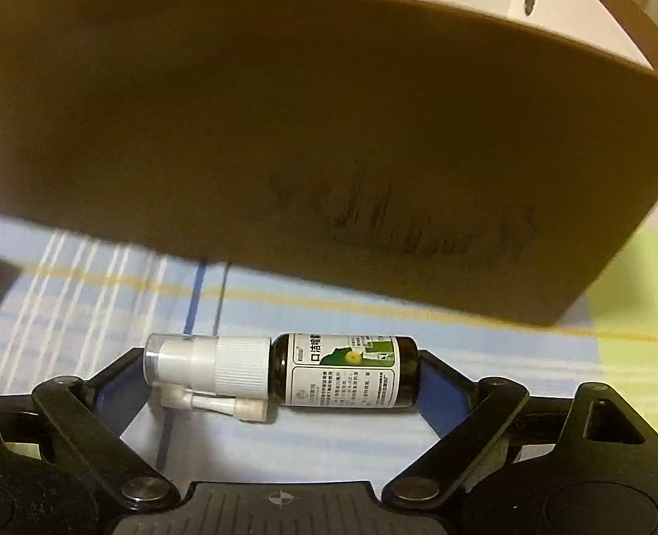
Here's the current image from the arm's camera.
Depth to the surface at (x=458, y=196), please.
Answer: 5.1 inches
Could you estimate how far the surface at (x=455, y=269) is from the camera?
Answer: 6.1 inches
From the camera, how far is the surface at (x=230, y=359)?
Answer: 4.9 inches
